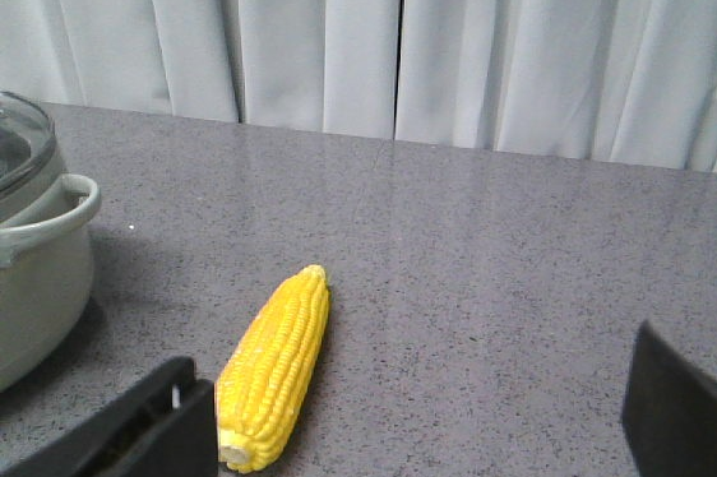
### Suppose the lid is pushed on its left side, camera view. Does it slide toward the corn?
yes

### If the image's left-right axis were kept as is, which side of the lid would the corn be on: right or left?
right

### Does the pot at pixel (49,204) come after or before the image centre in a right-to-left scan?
after

